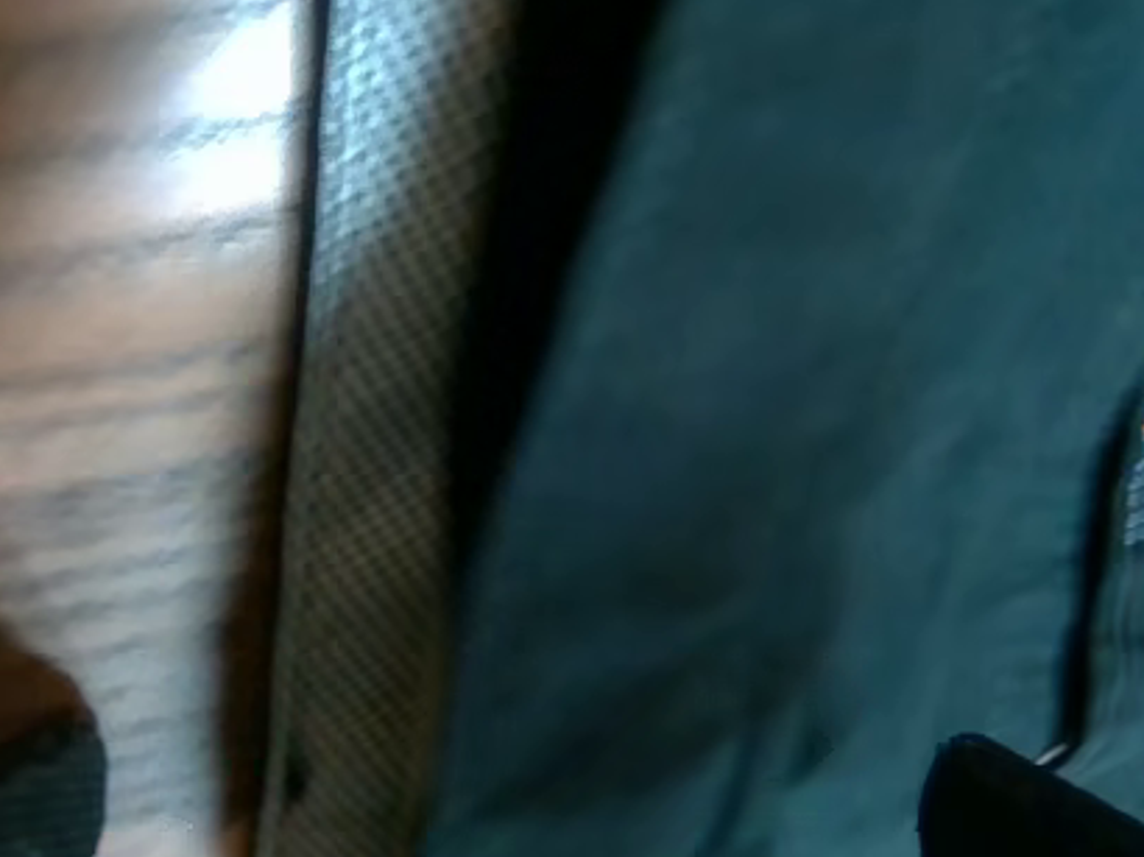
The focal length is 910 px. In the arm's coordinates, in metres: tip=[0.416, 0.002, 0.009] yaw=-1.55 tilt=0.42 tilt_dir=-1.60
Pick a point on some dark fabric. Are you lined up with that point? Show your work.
Dark fabric: pixel (947, 459)
Where the gripper would land: (445, 646)
Gap right in the image ≈ 0.080 m
Gap up in the image ≈ 0.010 m
Image right, in the arm's axes = (cos(yaw), sin(yaw)) = (cos(-1.55), sin(-1.55)) = (0.021, -1.000)
Image up, in the arm's axes = (-sin(yaw), cos(yaw)) = (1.000, 0.021)
Move = gap right * image right + gap up * image up = 0.080 * (0.021, -1.000) + 0.010 * (1.000, 0.021) = (0.012, -0.080) m
New position = tip + move = (0.416, 0.002) + (0.012, -0.080) = (0.428, -0.078) m
Length of the move = sqrt(0.012^2 + (-0.080)^2) = 0.081 m
Lined up (within 0.02 m)? 0.081 >= 0.02, so no
